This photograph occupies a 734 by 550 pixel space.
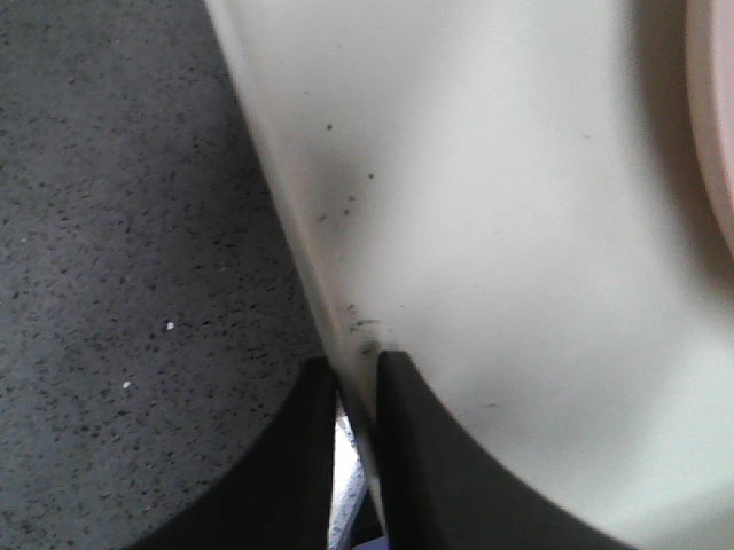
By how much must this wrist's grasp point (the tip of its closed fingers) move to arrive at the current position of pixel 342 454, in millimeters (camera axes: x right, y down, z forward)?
(-6, 54, 111)

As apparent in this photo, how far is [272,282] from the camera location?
24.2 centimetres

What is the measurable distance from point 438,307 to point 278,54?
67mm

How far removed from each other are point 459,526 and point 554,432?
0.287 ft

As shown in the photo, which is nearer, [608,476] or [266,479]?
[266,479]

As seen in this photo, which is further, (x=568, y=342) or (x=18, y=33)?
(x=18, y=33)

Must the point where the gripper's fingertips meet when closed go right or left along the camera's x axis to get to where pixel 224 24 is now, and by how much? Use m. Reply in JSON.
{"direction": "left", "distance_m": 0.028}

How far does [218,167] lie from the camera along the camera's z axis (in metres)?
0.24

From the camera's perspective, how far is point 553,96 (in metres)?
0.13

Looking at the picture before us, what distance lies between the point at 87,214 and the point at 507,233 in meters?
0.18

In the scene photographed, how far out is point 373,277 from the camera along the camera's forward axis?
5.13 inches

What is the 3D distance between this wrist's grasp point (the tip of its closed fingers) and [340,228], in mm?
36

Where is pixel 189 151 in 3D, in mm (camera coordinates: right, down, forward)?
(-71, -41, 242)

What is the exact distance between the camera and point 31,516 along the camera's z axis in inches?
8.85

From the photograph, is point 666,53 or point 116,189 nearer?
point 666,53

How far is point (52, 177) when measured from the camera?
0.24 meters

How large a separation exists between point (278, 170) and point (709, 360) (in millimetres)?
116

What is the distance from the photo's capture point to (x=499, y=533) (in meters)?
0.06

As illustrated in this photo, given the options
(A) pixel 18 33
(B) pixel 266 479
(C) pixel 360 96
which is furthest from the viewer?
(A) pixel 18 33

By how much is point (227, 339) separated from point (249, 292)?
22mm

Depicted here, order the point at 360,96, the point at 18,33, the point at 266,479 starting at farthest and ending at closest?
the point at 18,33, the point at 360,96, the point at 266,479

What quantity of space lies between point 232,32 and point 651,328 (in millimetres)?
119

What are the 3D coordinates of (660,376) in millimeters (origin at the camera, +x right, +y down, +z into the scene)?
(75, 32, 141)

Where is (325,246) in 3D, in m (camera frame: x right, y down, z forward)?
(-0.007, 0.000, 0.129)

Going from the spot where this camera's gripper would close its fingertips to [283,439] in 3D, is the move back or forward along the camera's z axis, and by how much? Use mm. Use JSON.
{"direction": "back", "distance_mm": 38}

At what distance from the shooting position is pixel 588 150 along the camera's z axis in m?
0.13

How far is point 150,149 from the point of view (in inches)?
9.47
